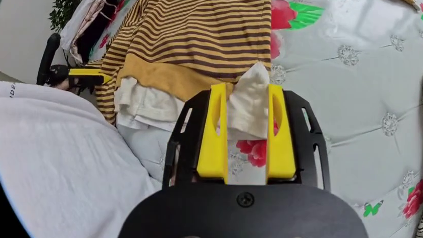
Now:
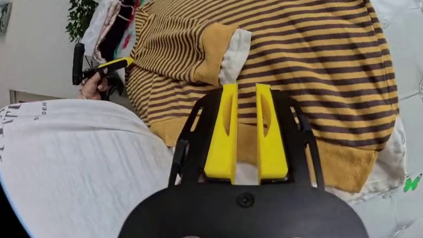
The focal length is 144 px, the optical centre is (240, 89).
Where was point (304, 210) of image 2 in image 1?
on the gripper
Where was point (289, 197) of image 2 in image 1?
on the gripper
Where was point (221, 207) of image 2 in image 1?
on the gripper
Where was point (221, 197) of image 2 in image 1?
on the gripper
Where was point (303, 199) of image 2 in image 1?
on the gripper
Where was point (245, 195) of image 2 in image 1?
on the gripper
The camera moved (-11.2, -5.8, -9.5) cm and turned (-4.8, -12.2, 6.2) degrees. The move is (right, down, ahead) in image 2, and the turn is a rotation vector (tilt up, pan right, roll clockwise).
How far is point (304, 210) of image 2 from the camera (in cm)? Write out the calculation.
In image 1: it moves with the camera, so can't triangulate
Depth ≈ 3.9 cm
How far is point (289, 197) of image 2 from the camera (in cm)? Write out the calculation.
In image 1: it moves with the camera, so can't triangulate
Depth ≈ 4.4 cm
